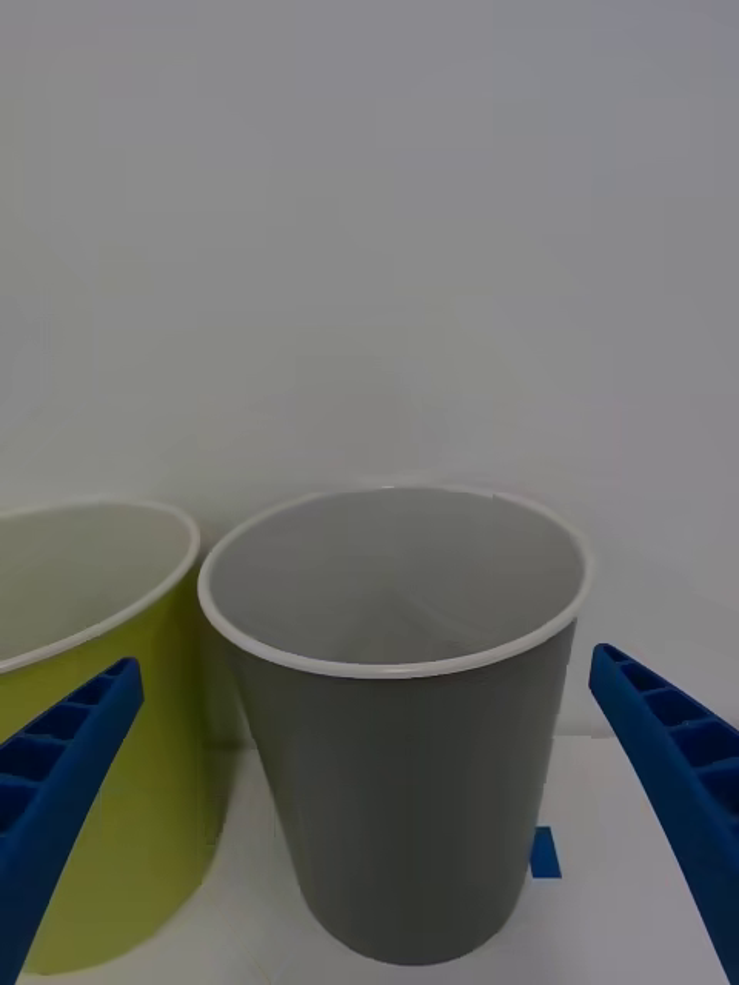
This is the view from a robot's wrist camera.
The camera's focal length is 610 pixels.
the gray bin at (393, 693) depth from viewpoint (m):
0.242
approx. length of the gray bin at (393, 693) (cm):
27.8
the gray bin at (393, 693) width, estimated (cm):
17.2
